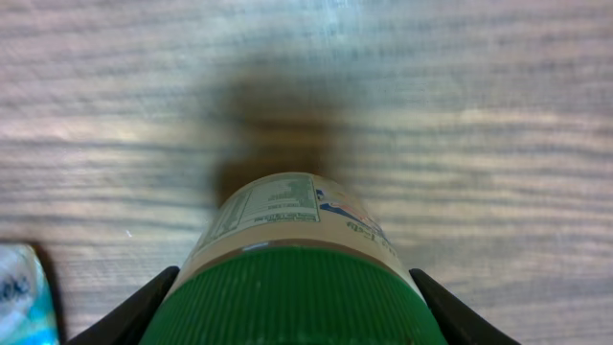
(1) Say the depth of the teal packet. Measure in centimetres. Digits only.
Solution: 11.6
(2) Gripper frame: the teal packet's up/down offset from the tool axis in centimetres?
Solution: down by 2.9
(3) The gripper needs to line up with the teal packet; what side-to-side move does that take in centimetres?
Solution: left by 10.3
